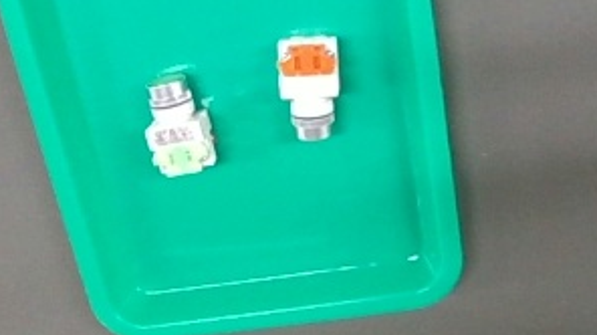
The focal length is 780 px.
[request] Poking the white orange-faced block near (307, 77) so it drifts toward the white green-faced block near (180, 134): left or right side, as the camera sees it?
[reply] right
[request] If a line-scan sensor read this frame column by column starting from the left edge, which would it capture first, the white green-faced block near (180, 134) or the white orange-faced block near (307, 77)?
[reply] the white green-faced block
